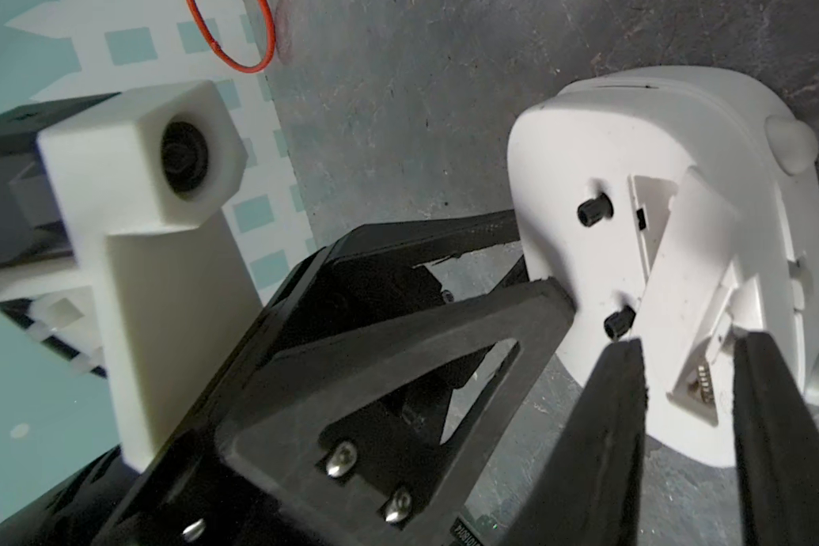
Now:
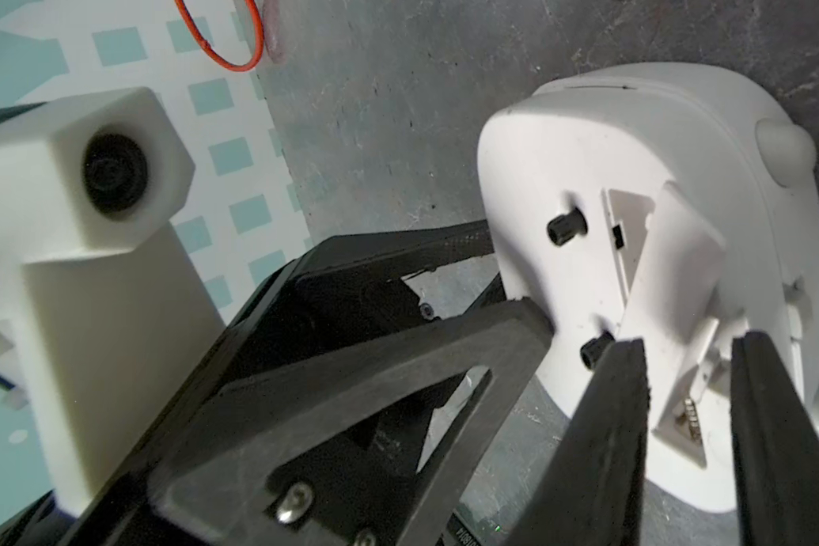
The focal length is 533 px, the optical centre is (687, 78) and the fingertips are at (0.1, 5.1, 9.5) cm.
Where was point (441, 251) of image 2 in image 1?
[468, 238]
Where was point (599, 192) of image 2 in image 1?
[625, 178]
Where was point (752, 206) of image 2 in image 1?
[762, 191]
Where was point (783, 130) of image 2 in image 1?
[790, 126]
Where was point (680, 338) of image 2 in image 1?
[696, 309]
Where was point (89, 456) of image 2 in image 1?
[153, 414]
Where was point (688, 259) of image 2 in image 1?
[706, 236]
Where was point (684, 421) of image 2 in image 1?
[697, 387]
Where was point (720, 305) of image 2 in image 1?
[734, 277]
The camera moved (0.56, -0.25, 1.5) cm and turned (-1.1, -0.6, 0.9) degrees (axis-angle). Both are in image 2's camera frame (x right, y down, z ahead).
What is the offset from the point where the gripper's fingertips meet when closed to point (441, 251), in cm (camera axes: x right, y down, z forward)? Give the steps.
Same point in image 1: (468, 238)
Lens distortion: small
With the camera's turn undone = (468, 238) rotated by (1.1, 0.6, -0.9) degrees = (478, 230)
Disparity in x = 478 - 441 = 37 px
Pixels from centre = 478 - 687 = -209 px
Depth = (focal length * move right - pixels from centre * move ahead) / disparity = (533 * 0.56 - (-209) * 1.5) / 37 = (298.48 - (-313.5)) / 37 = 611.98 / 37 = 16.5 cm
Right of the camera ~ -7.6 cm
Down from the camera ~ 5.0 cm
Offset = (right, down, depth) - fingertips = (-7.6, 5.0, 16.5) - (0.1, 5.1, 9.5) = (-7.7, -0.1, 7.0) cm
Would closing now pinch that exact spot? no
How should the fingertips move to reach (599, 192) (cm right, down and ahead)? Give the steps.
Same point in image 1: (625, 178)
Lens distortion: small
With the camera's turn undone = (625, 178) rotated by (1.1, 0.6, -0.9) degrees = (632, 168)
Disparity in x = 632 - 599 = 33 px
Pixels from centre = 632 - 687 = -55 px
Depth = (focal length * move right - pixels from centre * move ahead) / disparity = (533 * 0.56 - (-55) * 1.5) / 33 = (298.48 - (-82.5)) / 33 = 380.98 / 33 = 11.5 cm
Right of the camera ~ -1.9 cm
Down from the camera ~ 2.3 cm
Offset = (right, down, depth) - fingertips = (-1.9, 2.3, 11.5) - (0.1, 5.1, 9.5) = (-2.0, -2.8, 2.0) cm
Would closing now pinch that exact spot? no
